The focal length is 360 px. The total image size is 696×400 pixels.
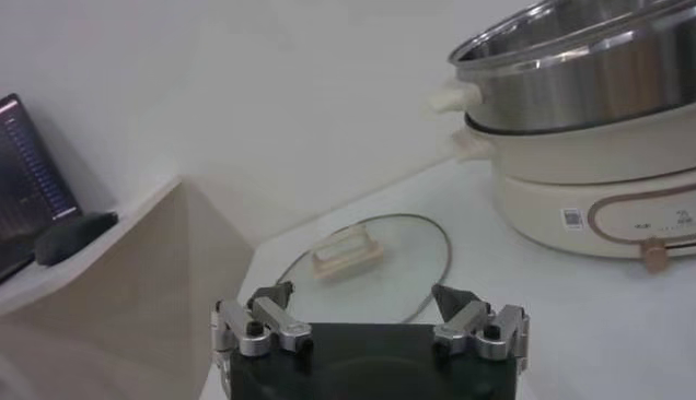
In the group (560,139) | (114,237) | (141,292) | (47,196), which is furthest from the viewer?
(141,292)

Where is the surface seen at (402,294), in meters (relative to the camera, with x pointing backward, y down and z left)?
(-0.432, 0.114, -0.065)

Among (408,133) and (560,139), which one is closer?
(560,139)

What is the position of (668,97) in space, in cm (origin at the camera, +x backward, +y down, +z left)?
(-24.5, -7.1, -22.1)

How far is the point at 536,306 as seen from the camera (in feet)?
1.108

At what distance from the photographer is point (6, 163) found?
65.1cm

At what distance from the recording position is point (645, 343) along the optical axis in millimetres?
268

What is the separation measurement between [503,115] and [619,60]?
9.7 cm

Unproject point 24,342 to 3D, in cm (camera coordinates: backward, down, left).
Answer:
(-85.2, 34.0, 77.0)

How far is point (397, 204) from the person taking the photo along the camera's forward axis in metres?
0.635

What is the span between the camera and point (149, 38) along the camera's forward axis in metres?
0.608

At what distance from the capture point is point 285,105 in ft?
2.156

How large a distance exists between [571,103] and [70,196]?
802mm

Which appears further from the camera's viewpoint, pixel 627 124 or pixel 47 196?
pixel 47 196

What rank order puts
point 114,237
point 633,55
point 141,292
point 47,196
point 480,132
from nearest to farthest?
point 633,55
point 480,132
point 114,237
point 47,196
point 141,292

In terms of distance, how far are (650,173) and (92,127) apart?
81.8 centimetres

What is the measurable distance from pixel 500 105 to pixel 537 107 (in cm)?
3.8

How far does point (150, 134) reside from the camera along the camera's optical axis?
0.673 metres

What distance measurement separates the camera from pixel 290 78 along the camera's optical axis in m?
0.638

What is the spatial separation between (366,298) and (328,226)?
25.1cm

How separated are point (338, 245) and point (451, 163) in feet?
0.992

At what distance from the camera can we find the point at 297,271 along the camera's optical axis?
23.10 inches
